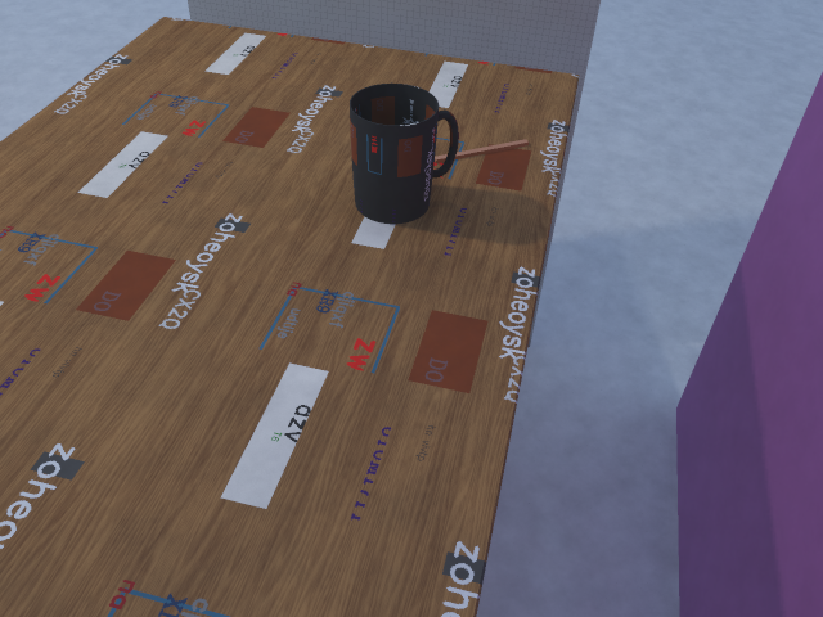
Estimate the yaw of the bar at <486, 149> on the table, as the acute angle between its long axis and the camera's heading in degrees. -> roughly 66°
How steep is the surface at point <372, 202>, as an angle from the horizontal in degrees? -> roughly 87°
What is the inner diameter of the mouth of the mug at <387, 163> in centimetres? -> roughly 9.3 centimetres
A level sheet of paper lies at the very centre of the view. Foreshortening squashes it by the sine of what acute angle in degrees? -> roughly 43°
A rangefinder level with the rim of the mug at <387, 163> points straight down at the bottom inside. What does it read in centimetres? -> roughly 12.2 centimetres
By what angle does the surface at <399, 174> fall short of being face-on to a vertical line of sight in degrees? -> roughly 88°
